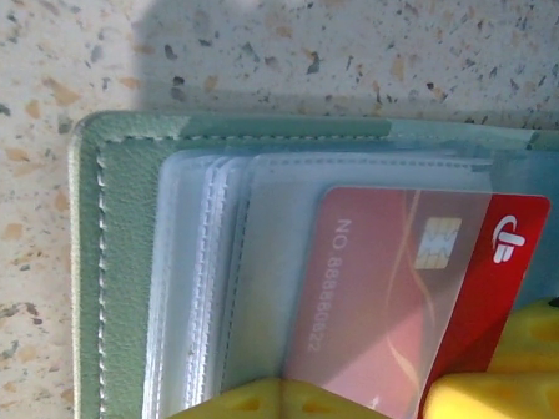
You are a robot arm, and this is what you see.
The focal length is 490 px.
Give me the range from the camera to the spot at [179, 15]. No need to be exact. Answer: ~7cm.
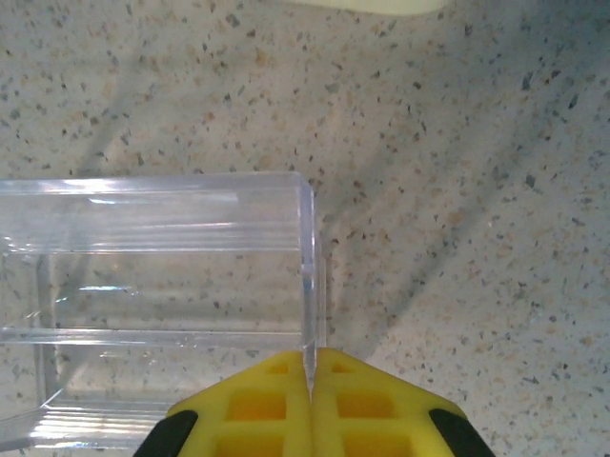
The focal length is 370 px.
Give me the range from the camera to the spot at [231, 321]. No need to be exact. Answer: ~13cm.
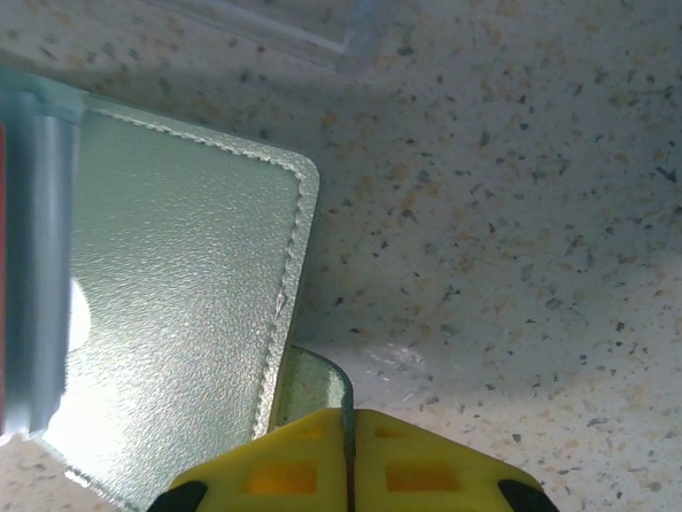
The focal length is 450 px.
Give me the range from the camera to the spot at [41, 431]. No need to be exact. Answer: ~12cm.
